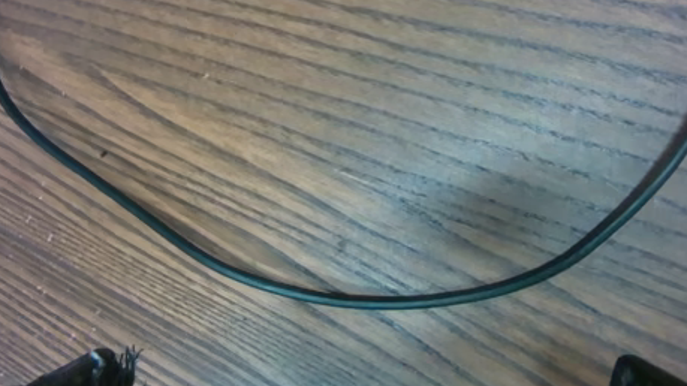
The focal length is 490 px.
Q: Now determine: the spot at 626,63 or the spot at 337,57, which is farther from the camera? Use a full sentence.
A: Out of the spot at 626,63 and the spot at 337,57, the one further from the camera is the spot at 337,57.
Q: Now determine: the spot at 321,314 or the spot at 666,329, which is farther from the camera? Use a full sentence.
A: Out of the spot at 321,314 and the spot at 666,329, the one further from the camera is the spot at 321,314.
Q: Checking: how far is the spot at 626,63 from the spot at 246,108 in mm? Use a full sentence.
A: The spot at 246,108 lies at a distance from the spot at 626,63 of about 125 millimetres.
